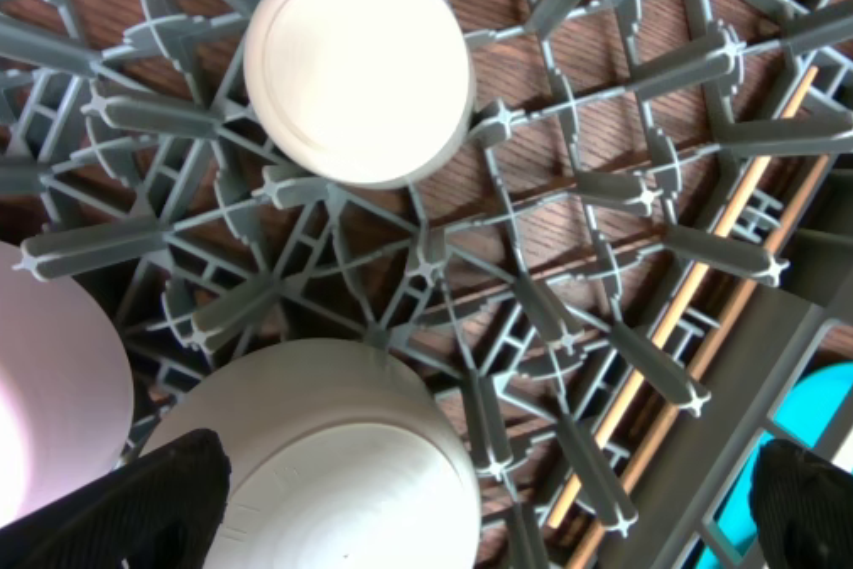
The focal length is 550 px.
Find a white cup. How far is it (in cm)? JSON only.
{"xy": [355, 71], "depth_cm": 13.7}
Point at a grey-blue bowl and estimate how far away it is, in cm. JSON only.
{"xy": [313, 460], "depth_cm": 15.7}
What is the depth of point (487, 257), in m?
0.26
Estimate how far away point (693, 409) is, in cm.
19.2
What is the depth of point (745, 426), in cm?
23.4
